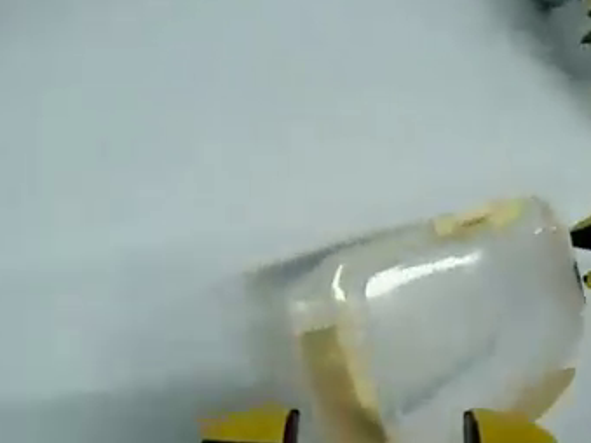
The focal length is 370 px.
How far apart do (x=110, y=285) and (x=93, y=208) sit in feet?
0.129

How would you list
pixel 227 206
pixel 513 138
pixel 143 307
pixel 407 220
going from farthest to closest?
pixel 513 138 > pixel 407 220 > pixel 227 206 > pixel 143 307

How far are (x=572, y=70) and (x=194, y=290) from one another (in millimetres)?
597

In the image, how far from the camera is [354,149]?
0.233 metres

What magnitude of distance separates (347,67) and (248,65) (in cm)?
7.5

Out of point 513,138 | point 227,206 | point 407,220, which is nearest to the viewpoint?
point 227,206

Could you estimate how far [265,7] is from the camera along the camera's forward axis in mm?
237

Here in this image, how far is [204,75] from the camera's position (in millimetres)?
208

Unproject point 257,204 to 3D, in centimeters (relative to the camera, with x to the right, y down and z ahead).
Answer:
(-2.1, -0.9, 20.1)

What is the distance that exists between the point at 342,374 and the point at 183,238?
106 mm

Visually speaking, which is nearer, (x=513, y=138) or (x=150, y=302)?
(x=150, y=302)

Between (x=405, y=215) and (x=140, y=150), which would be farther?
(x=405, y=215)

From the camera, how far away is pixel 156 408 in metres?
0.155

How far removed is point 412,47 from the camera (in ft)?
0.926

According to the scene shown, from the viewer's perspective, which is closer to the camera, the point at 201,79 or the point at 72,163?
the point at 72,163

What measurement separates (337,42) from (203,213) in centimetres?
16.2

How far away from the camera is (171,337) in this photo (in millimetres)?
168

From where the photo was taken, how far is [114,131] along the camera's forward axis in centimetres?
18.2

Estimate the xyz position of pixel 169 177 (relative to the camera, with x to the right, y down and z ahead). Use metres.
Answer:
(-0.068, -0.024, 0.188)

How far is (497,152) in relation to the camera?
291 millimetres

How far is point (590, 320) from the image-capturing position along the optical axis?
0.295 metres

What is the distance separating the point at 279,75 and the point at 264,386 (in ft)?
0.605

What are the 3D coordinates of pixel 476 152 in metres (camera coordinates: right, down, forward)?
(0.150, -0.060, 0.279)
